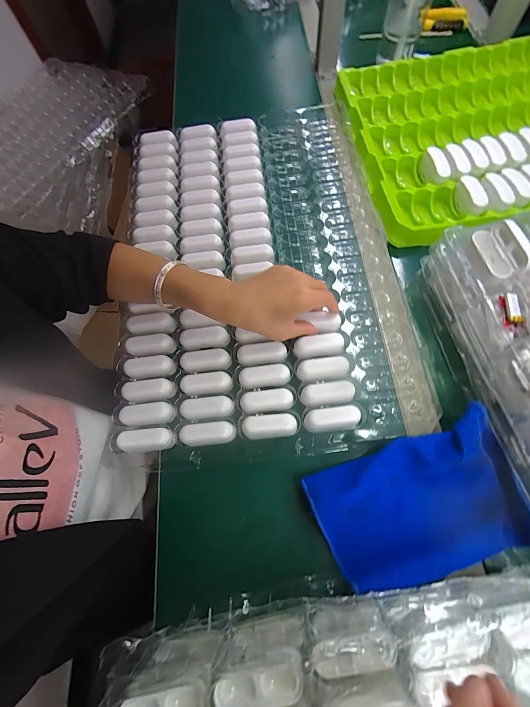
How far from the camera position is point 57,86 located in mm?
886

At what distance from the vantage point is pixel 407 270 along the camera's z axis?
0.468m

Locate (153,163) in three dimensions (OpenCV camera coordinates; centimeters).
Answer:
(-19.3, -32.8, 50.3)

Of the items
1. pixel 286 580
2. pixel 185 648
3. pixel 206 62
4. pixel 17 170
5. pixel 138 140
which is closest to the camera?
pixel 185 648

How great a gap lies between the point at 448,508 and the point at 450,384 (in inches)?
7.24

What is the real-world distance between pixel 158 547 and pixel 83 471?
5.09 inches

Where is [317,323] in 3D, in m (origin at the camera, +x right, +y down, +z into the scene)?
(0.067, -0.038, 0.371)

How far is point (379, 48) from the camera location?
0.674m

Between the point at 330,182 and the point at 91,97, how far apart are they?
2.860ft

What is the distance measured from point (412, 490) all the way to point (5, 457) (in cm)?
36.0

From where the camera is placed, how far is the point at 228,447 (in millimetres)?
353

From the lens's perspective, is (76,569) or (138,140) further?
(138,140)

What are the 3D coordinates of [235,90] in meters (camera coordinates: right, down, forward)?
(-0.101, -0.898, 0.994)

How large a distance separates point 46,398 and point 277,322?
0.229 meters

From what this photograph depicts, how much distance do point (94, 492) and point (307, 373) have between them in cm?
27.3

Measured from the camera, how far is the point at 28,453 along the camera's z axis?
22.5cm

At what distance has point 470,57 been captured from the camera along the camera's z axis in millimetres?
554

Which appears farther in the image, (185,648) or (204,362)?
(204,362)

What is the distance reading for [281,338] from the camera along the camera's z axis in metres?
0.336

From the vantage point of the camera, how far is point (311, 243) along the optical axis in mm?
456

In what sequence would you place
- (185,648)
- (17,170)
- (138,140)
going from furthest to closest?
(17,170), (138,140), (185,648)

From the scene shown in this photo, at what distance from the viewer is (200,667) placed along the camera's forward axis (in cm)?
23.4

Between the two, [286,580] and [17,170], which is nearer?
[286,580]
